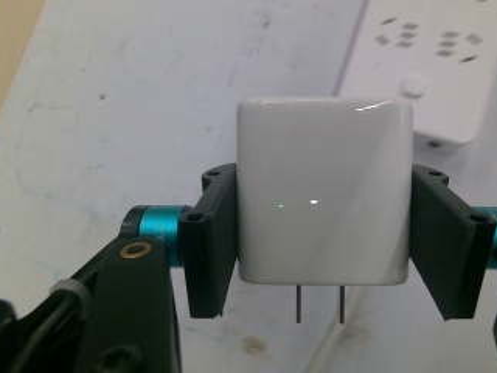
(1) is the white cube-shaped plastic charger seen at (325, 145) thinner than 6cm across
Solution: yes
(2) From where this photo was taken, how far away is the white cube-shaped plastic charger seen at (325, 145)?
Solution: 9.0cm
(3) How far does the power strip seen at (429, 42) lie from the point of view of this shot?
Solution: 21.3cm
